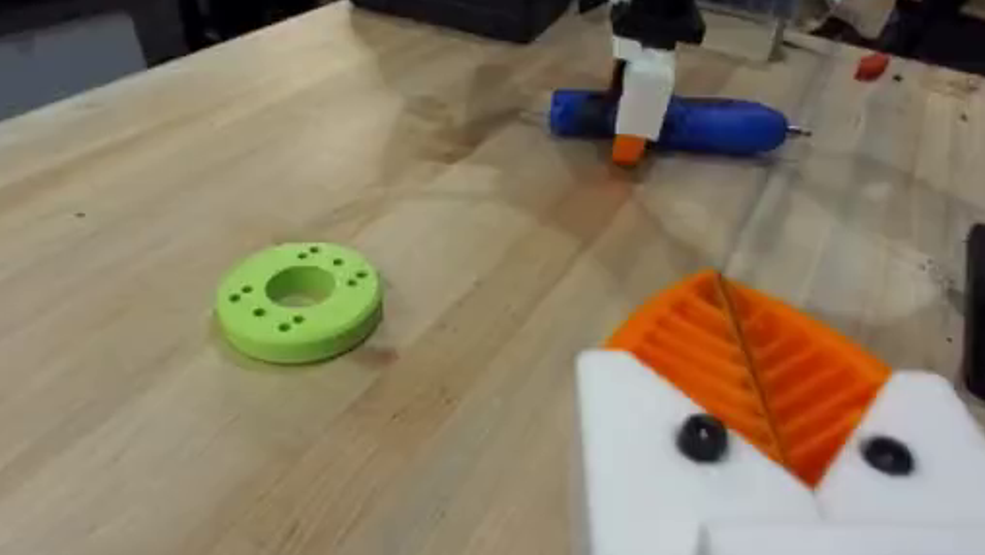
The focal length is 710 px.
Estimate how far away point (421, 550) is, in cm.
30.6
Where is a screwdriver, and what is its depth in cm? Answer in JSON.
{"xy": [712, 127], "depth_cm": 60.0}
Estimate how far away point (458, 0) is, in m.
0.772
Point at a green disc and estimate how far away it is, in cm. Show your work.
Pixel: (299, 301)
Endpoints: (216, 302), (381, 302)
Apparent span = 381 - 216 = 165 px
True span ≈ 8.8 cm
Depth = focal length * true span / apparent span = 710 * 8.8 / 165 = 37.9 cm
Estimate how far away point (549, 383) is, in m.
0.389
